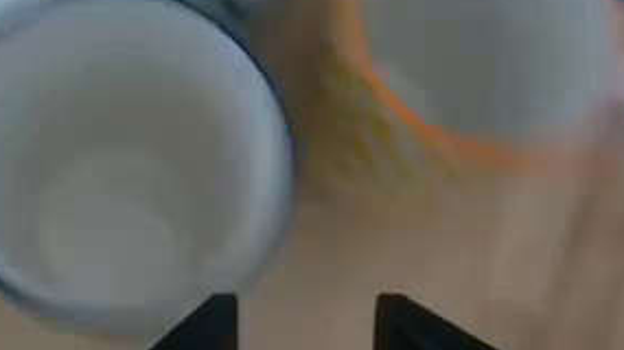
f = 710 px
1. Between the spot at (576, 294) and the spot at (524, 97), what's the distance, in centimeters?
30.8 centimeters
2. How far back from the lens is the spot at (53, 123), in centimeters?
17.0 centimeters
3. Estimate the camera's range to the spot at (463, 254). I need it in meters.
0.459 meters
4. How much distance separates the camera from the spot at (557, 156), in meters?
0.196 meters
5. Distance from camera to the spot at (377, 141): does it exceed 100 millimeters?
yes
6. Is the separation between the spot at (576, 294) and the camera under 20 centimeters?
no
